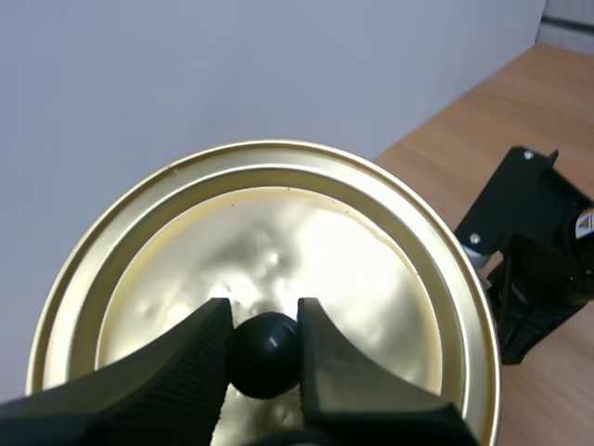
- the spot at pixel (25,156) observed depth: 269 mm
- farther target (the spot at pixel (540,120), the spot at pixel (142,137)): the spot at pixel (540,120)
- closer one (the spot at pixel (138,104), the spot at pixel (476,178)): the spot at pixel (138,104)
- farther item, the spot at pixel (525,80) vs the spot at pixel (35,56): the spot at pixel (525,80)
